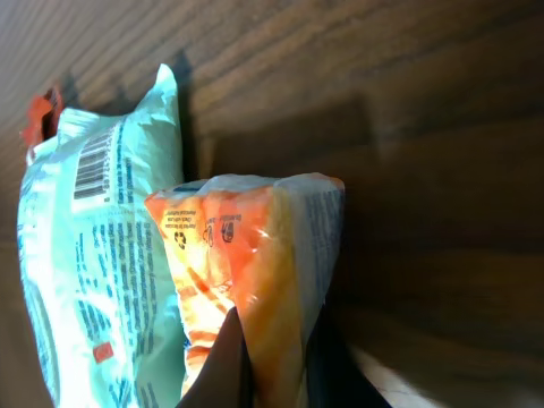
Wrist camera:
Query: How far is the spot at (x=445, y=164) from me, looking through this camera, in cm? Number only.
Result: 7.3
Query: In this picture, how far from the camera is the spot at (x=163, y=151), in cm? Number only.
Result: 10.8
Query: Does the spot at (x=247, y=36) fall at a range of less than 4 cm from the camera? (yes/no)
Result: No
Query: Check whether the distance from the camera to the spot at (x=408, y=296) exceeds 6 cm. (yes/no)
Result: Yes
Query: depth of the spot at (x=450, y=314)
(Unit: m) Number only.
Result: 0.078
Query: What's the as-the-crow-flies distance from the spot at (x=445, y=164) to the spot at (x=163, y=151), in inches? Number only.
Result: 3.0
